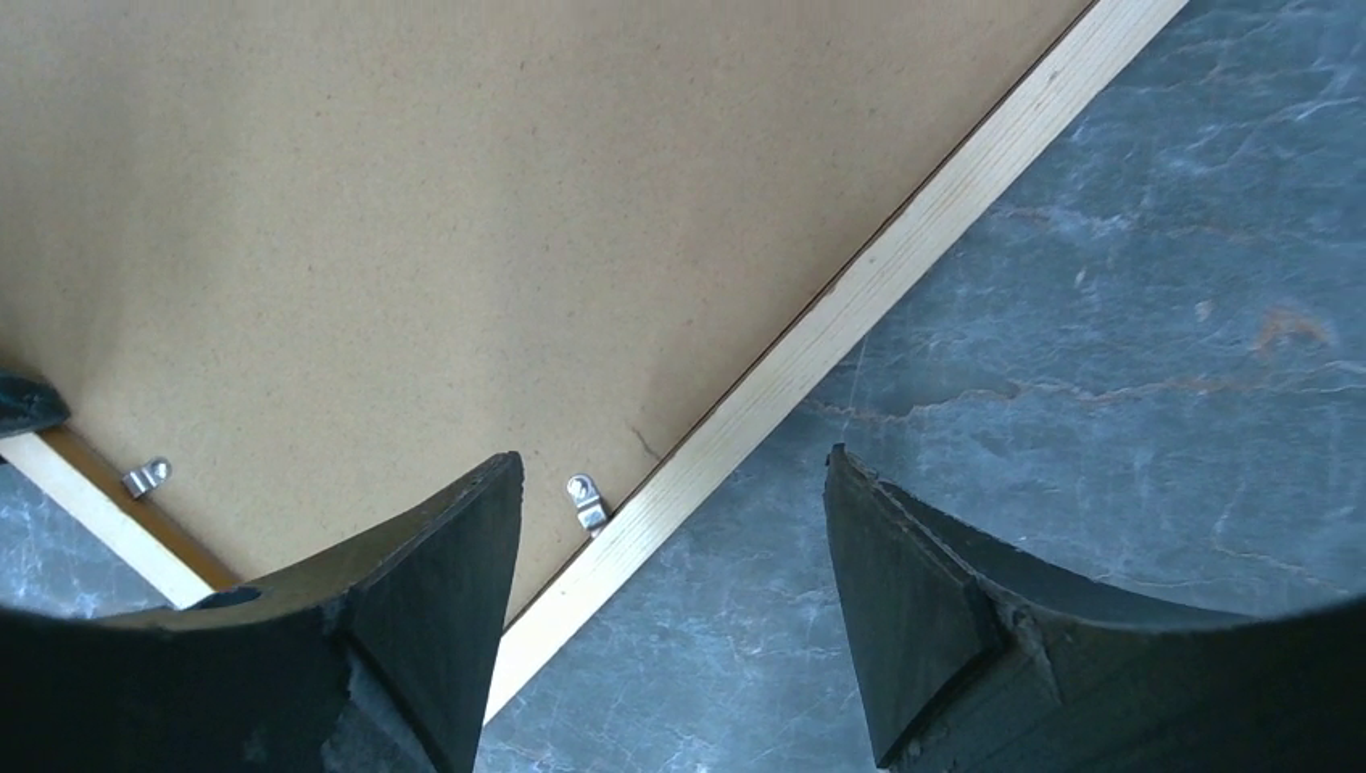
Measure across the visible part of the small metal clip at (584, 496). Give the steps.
True span ≈ 1.8 cm
Opposite edges: (576, 476), (599, 531)
Span in the image = √((599 − 576)² + (531 − 476)²) = 60 px
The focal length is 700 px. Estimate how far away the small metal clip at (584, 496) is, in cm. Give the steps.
Distance = focal length × true span / span in the image = 700 × 1.8 / 60 = 21.0 cm
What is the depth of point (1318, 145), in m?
0.175
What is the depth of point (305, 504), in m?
0.221
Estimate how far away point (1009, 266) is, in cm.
19.0
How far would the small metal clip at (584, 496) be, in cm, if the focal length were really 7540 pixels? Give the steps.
Distance = focal length × true span / span in the image = 7540 × 1.8 / 60 = 226.2 cm
